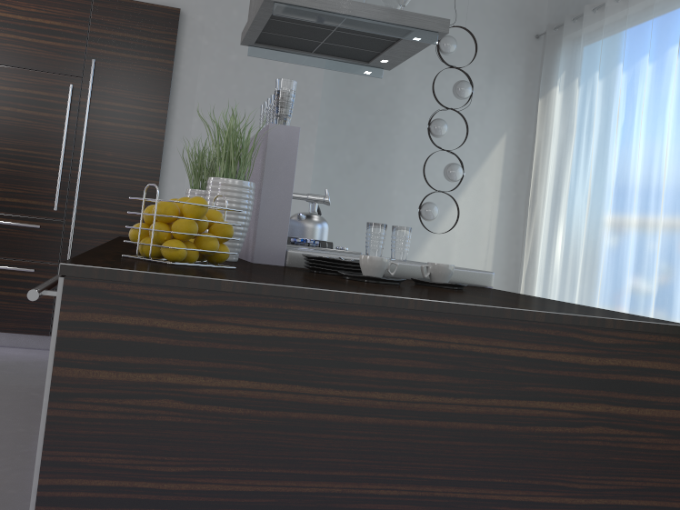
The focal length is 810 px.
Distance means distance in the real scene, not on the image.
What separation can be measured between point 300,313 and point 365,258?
2.04 feet

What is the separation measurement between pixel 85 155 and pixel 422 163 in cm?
294

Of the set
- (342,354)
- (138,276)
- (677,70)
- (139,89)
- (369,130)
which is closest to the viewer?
(138,276)

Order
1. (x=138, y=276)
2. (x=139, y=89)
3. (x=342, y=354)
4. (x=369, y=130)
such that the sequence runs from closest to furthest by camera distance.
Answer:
(x=138, y=276), (x=342, y=354), (x=139, y=89), (x=369, y=130)

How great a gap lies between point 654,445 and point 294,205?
4.53 m

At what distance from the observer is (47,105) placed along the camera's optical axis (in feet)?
18.1

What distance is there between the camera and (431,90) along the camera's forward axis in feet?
23.4

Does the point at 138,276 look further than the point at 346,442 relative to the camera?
No

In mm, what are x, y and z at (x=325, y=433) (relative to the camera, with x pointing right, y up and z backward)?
(-26, -327, -1499)

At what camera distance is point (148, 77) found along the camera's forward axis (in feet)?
18.6

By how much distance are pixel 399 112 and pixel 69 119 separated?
9.37 ft

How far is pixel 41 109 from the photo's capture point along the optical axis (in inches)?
217

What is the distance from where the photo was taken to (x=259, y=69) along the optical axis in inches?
233

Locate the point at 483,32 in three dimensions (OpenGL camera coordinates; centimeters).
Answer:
(130, 203, -724)

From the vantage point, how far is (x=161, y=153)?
5715mm

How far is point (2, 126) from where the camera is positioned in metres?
5.46

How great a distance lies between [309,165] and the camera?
19.8 feet

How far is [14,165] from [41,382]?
171cm

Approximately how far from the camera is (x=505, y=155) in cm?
733

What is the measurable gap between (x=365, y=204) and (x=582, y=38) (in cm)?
226

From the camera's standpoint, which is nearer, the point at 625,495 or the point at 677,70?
the point at 625,495

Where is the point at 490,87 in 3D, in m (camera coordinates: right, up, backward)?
(1.37, 1.52, -7.27)

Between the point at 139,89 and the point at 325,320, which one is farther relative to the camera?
the point at 139,89
